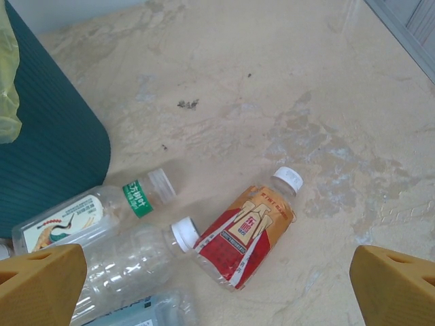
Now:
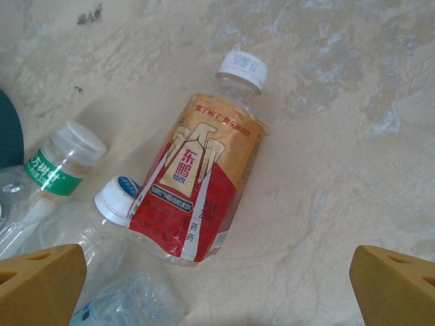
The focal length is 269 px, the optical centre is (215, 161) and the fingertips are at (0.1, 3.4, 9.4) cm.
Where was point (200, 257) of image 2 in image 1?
[239, 286]
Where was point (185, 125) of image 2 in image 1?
[252, 201]
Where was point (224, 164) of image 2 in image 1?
[269, 232]
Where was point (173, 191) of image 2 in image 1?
[236, 238]
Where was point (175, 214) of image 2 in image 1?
[233, 252]
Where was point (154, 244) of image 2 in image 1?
[214, 267]
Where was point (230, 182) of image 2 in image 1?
[269, 244]
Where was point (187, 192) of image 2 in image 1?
[245, 242]
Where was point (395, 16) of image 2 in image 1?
[379, 177]
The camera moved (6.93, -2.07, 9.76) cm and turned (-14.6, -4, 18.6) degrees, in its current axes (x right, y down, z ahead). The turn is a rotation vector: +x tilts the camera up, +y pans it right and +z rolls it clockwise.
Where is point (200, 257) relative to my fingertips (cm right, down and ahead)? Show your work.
Match in image 1: (239, 286)
Lens distortion: small
Without the rotation = (239, 286) rotated by (14.6, 4, -18.6) degrees = (281, 196)
Shift in x = 281 - 200 = 81 px
Pixels from centre = 281 - 215 = 66 px
Depth = (focal length * move right - pixels from centre * move ahead) / shift = (269 * 6.93 - 66 * 9.76) / 81 = (1864.17 - 644.16) / 81 = 1220.01 / 81 = 15.1 cm
Right of the camera = (x - centre x) * depth / focal length = (200 - 215) * 15.1 / 269 = -0.8 cm
Down from the camera = (y - centre y) * depth / focal length = (257 - 161) * 15.1 / 269 = 5.4 cm
Offset = (right, down, depth) - fingertips = (-0.8, 5.4, 15.1) - (0.1, 3.4, 9.4) = (-0.9, 2.0, 5.7) cm
Between the fingers? no
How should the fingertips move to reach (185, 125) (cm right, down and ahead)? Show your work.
Match in image 1: (252, 201)
Lens distortion: small
Without the rotation = (252, 201) rotated by (14.6, 4, -18.6) degrees = (271, 116)
Shift in x = 271 - 185 = 86 px
Pixels from centre = 271 - 215 = 56 px
Depth = (focal length * move right - pixels from centre * move ahead) / shift = (269 * 6.93 - 56 * 9.76) / 86 = (1864.17 - 546.56) / 86 = 1317.61 / 86 = 15.3 cm
Right of the camera = (x - centre x) * depth / focal length = (185 - 215) * 15.3 / 269 = -1.7 cm
Down from the camera = (y - centre y) * depth / focal length = (125 - 161) * 15.3 / 269 = -2.0 cm
Offset = (right, down, depth) - fingertips = (-1.7, -2.0, 15.3) - (0.1, 3.4, 9.4) = (-1.8, -5.4, 5.9) cm
Between the fingers? no
